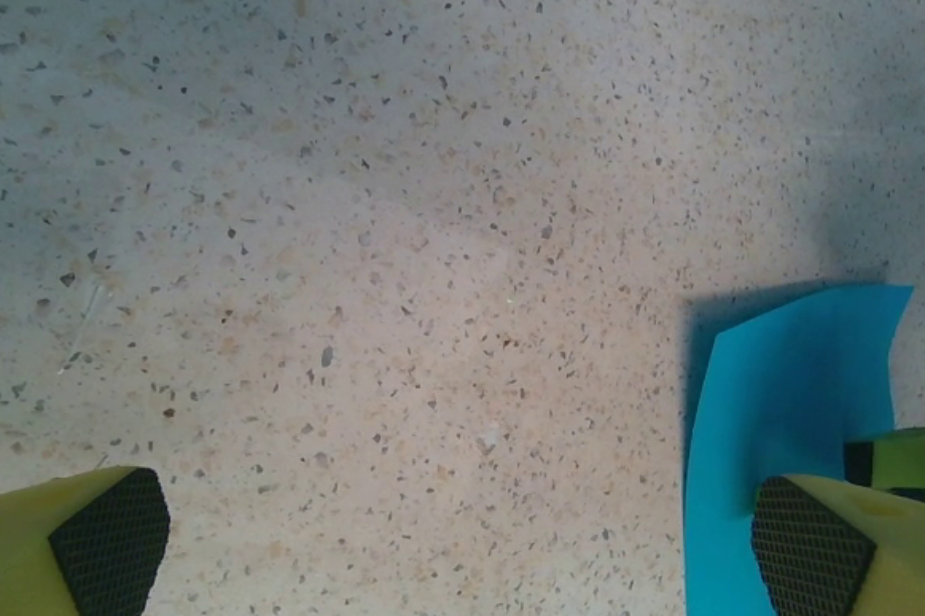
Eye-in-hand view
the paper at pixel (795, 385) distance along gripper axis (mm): 178
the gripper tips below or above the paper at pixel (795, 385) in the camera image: below
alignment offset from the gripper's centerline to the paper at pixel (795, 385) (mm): 164 to the right, then 113 down
